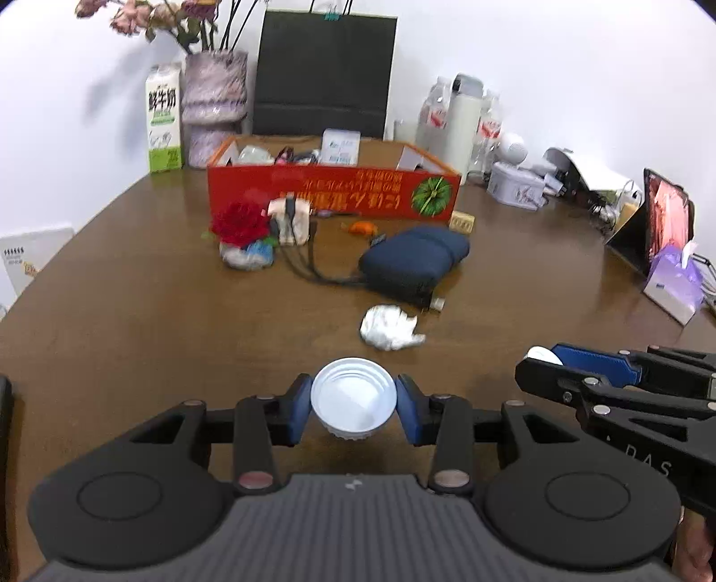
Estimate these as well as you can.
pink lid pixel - Not in the image.
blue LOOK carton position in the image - No blue LOOK carton in this image.
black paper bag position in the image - (324, 74)
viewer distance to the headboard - No headboard visible.
